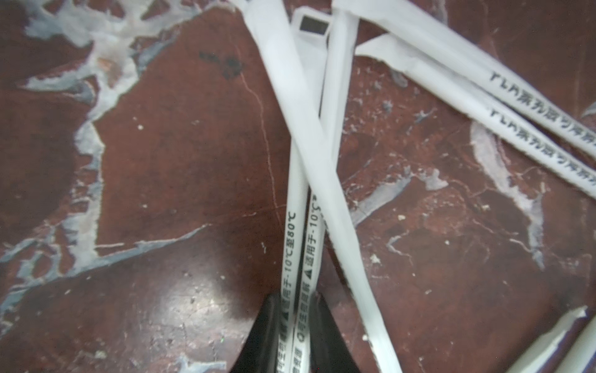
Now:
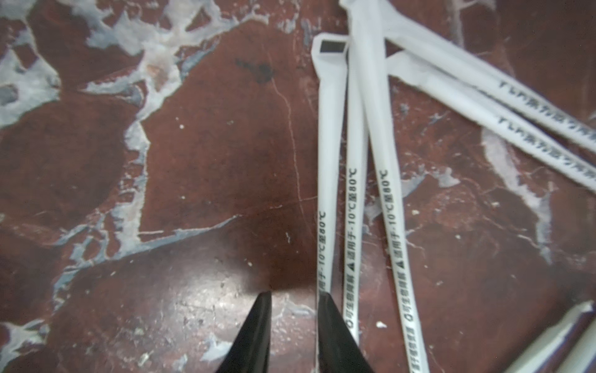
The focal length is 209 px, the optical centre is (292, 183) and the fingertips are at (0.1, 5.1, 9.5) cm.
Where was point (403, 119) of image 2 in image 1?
[387, 117]
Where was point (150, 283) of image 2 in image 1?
[110, 301]
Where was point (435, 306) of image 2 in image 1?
[424, 317]
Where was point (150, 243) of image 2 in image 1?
[109, 257]
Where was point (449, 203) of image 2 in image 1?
[437, 207]
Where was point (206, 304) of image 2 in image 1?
[175, 322]
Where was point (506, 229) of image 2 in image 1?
[498, 233]
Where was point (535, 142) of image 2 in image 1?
[527, 138]
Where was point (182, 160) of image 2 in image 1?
[142, 165]
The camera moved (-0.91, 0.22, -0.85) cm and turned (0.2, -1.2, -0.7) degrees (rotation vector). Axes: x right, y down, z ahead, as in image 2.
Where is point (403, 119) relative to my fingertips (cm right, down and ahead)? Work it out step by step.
Same point in image 1: (387, 117)
Lens distortion: small
Corrected for the turn = (387, 117) rotated by (-0.2, 1.2, 0.7) degrees = (393, 118)
Parallax in x = 393 − 403 = -10 px
Pixels from centre = 393 − 292 = 101 px
Depth = (focal length × move right − pixels from centre × move ahead) / parallax = (209 × (-0.91) − 101 × (-0.85)) / (-10) = (-190.19 − (-85.85)) / (-10) = -104.34 / (-10) = 10.4 cm
Right of the camera ≈ 5.5 cm
Down from the camera ≈ -3.0 cm
From the fingertips = (right, down, depth) − fingertips = (5.5, -3.0, 10.4) − (0.1, 5.1, 9.5) = (5.4, -8.1, 0.9) cm
Between the fingers? no
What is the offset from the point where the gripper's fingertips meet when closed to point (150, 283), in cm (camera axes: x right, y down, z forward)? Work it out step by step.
Same point in image 1: (110, 301)
Lens distortion: small
Corrected for the turn = (110, 301) rotated by (-0.2, 1.2, 0.7) degrees = (116, 298)
Parallax in x = 116 − 150 = -34 px
Pixels from centre = 116 − 292 = -176 px
Depth = (focal length × move right − pixels from centre × move ahead) / parallax = (209 × (-0.91) − (-176) × (-0.85)) / (-34) = (-190.19 − 149.6) / (-34) = -339.79 / (-34) = 10.0 cm
Right of the camera ≈ -6.8 cm
Down from the camera ≈ 4.5 cm
From the fingertips = (right, down, depth) − fingertips = (-6.8, 4.5, 10.0) − (0.1, 5.1, 9.5) = (-6.9, -0.6, 0.5) cm
Between the fingers? no
